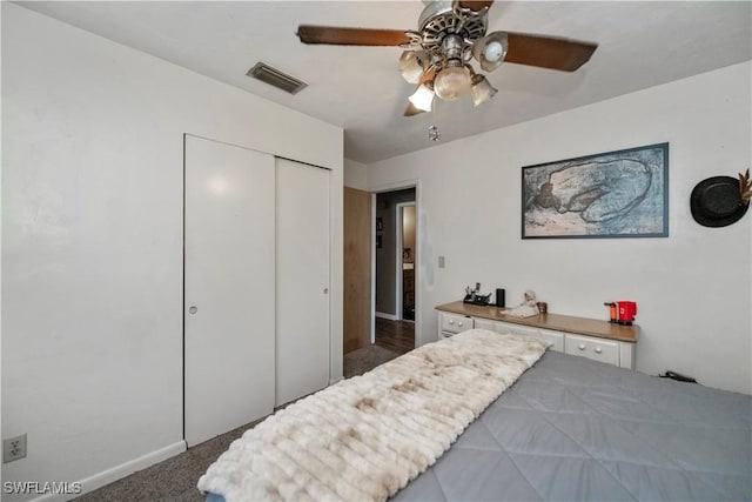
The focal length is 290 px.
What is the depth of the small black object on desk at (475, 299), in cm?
290.8
